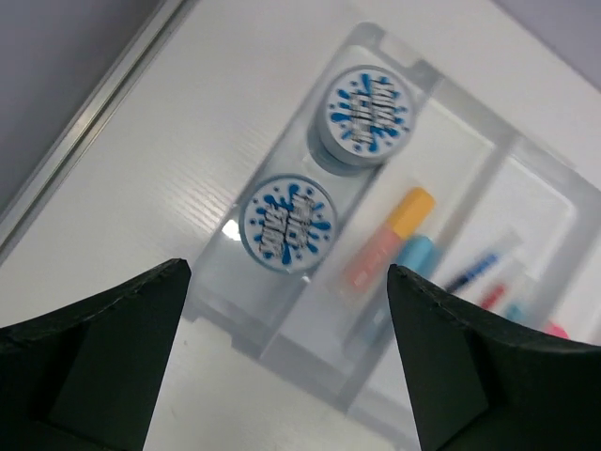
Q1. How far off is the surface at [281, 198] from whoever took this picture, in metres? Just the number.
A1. 0.234

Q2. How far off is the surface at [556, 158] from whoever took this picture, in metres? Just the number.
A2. 0.298

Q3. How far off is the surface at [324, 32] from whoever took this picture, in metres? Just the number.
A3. 0.309

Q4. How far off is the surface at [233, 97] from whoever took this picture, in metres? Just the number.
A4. 0.300

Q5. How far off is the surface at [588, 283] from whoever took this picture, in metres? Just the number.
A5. 0.337

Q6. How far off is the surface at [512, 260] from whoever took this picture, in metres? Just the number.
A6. 0.325

